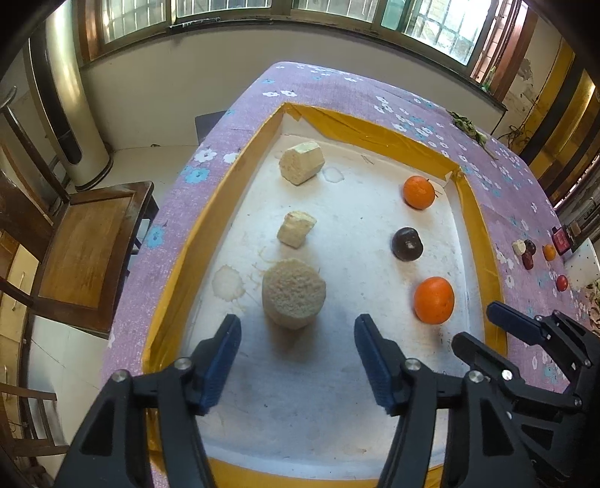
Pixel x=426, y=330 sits 0.153 metres from the camera.
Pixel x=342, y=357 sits 0.137 metres from the camera.
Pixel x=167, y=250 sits 0.156 metres from the camera.
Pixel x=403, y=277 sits 0.173 metres from the camera.
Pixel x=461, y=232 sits 0.205 metres from the camera.
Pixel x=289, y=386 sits 0.123 metres from the camera.
